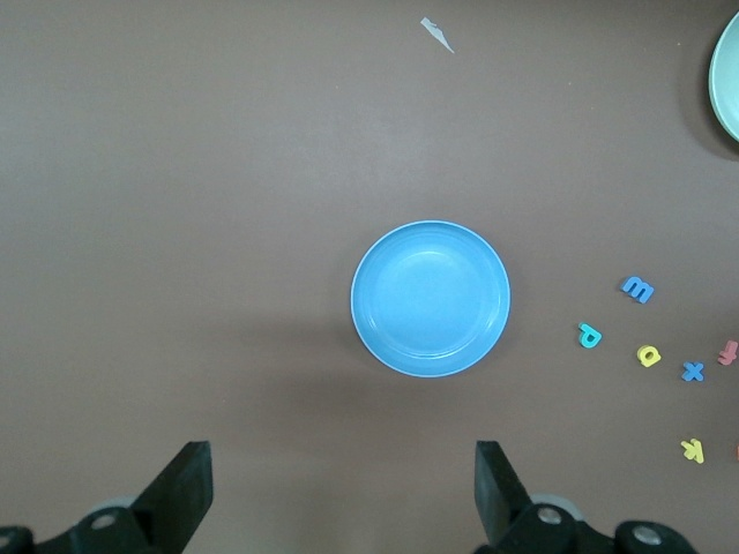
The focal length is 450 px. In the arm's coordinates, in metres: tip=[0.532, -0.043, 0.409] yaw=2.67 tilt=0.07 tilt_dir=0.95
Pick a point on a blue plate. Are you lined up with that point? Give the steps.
Blue plate: pixel (430, 287)
Going straight down, the gripper lands at: (368, 282)
Error right in the picture ≈ 0.078 m
Error up in the picture ≈ -0.011 m
Picture right, in the arm's axes = (cos(yaw), sin(yaw)) = (cos(2.67), sin(2.67)) = (-0.891, 0.454)
Picture up, in the arm's axes = (-sin(yaw), cos(yaw)) = (-0.454, -0.891)
Move = error right * picture right + error up * picture up = 0.078 * (-0.891, 0.454) + (-0.011) * (-0.454, -0.891) = (-0.065, 0.045) m
New position = tip + move = (0.532, -0.043) + (-0.065, 0.045) = (0.467, 0.002) m
Distance to move = sqrt((-0.065)^2 + 0.045^2) = 0.079 m
Lined up (within 0.02 m)? 0.079 >= 0.02, so no
